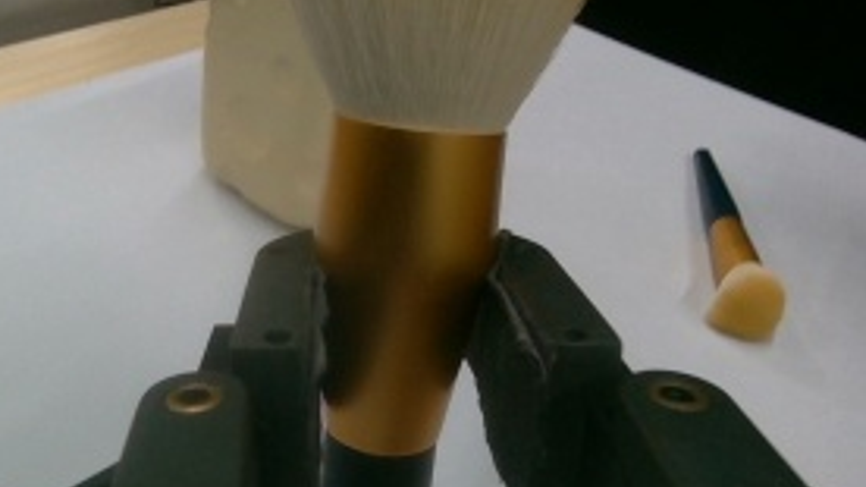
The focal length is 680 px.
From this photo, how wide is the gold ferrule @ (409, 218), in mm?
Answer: Approx. 18mm
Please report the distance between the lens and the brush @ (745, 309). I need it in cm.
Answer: Approx. 30.6cm
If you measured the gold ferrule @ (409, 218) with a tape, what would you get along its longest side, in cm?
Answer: Approx. 4.1cm
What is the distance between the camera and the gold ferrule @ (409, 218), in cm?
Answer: Approx. 8.0cm
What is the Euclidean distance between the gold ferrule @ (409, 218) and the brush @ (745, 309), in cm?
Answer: Approx. 28.9cm
